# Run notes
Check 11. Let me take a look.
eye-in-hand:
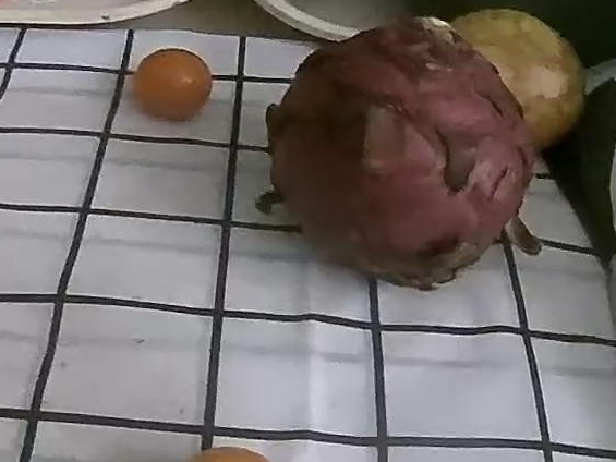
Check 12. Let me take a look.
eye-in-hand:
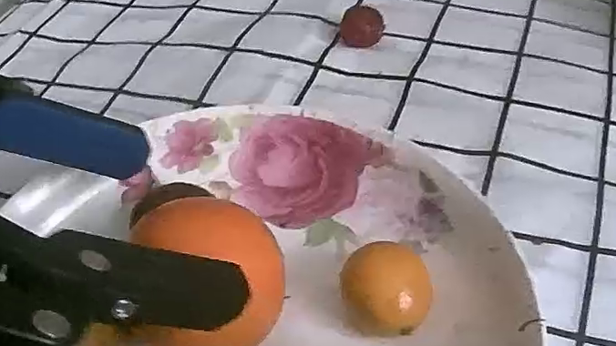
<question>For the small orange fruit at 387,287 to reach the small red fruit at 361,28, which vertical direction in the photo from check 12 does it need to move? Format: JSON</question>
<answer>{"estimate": "up"}</answer>
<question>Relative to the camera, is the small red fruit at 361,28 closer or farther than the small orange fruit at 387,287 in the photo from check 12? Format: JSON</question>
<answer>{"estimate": "farther"}</answer>
